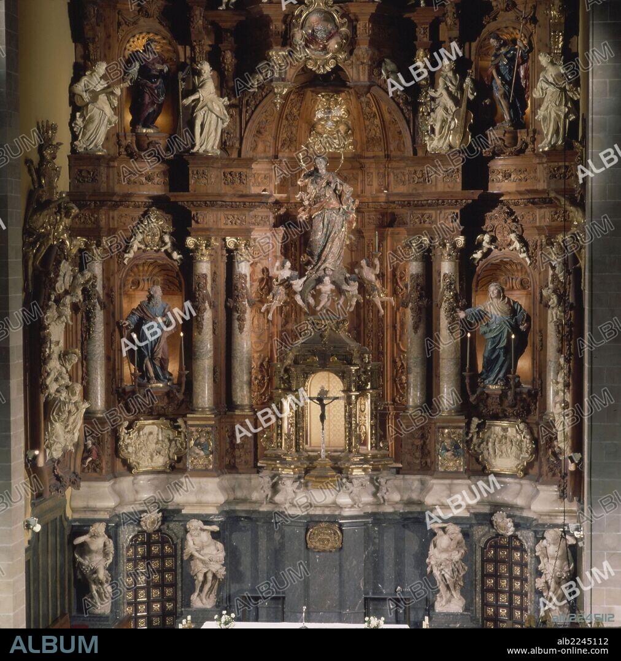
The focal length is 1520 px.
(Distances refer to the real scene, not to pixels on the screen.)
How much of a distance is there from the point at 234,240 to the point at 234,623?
8.20m

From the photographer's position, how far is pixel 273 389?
32688 millimetres

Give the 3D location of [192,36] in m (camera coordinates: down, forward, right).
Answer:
(-6.27, 32.34, -2.52)

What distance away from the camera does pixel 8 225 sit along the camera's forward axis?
87.1 feet

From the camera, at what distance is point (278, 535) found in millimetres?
32281

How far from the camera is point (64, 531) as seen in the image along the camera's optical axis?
3097cm

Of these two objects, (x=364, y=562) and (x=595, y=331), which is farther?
(x=364, y=562)

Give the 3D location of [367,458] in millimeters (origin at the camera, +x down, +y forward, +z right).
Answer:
(2736, 32344, 1224)

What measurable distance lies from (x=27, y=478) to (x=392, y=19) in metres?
12.5

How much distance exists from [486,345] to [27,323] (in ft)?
32.7

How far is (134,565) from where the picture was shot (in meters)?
32.2

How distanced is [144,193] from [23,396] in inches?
261

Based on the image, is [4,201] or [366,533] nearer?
[4,201]

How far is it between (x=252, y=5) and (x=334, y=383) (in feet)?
27.1

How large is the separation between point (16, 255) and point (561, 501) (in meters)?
12.1

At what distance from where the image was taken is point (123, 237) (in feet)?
106

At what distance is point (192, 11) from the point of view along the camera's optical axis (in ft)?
106

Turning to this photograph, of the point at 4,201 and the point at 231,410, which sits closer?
the point at 4,201

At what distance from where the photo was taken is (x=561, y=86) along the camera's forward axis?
30.4 meters

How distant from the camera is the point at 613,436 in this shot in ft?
85.6

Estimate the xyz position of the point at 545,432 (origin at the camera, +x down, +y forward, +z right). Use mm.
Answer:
(2109, 31391, 4861)
